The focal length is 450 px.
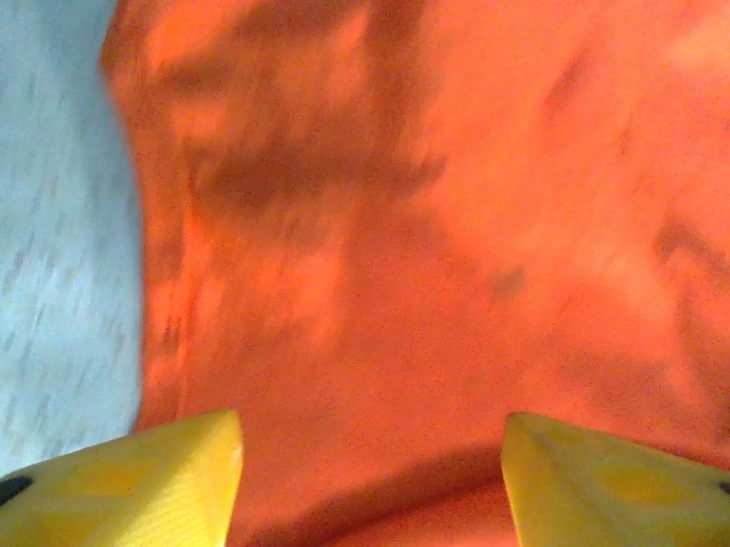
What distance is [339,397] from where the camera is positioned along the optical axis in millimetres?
169

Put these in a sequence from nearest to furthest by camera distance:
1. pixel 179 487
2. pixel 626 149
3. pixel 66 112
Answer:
pixel 179 487
pixel 66 112
pixel 626 149

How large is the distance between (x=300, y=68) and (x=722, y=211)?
0.672 ft

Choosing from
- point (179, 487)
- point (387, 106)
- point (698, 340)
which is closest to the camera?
point (179, 487)

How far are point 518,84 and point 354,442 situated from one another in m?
0.15

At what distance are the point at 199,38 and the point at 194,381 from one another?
0.11 m

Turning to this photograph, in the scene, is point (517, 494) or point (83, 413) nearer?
point (517, 494)

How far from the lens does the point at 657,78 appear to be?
18.9 centimetres

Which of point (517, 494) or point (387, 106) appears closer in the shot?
point (517, 494)

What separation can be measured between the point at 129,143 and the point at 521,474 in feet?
0.47

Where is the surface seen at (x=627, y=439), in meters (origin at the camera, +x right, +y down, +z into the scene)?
(0.126, 0.080, 0.210)

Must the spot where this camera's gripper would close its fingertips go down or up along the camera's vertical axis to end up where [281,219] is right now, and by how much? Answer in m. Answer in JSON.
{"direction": "up", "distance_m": 0.053}

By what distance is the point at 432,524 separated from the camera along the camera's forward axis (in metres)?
0.18

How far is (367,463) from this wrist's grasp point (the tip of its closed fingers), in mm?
93

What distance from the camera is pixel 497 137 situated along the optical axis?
0.17 m

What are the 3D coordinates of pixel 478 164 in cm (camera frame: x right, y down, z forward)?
(4.4, -4.2, 17.2)

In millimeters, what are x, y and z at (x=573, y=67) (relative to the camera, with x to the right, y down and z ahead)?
(84, -83, 177)

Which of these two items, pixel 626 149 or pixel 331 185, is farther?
pixel 626 149

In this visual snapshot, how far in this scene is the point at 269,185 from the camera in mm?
152

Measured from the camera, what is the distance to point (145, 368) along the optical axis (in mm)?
149

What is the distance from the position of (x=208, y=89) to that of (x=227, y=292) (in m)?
0.07

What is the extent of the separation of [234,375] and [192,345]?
0.02 meters

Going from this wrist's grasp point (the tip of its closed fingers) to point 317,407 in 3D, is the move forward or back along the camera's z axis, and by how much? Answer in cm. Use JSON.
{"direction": "forward", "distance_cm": 7.4}

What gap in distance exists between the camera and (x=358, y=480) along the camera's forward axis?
176 millimetres

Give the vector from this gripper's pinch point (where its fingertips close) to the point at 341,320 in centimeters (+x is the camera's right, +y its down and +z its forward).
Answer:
(-1.0, -1.6, 7.2)

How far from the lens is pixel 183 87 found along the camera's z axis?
0.462ft

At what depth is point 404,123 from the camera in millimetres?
162
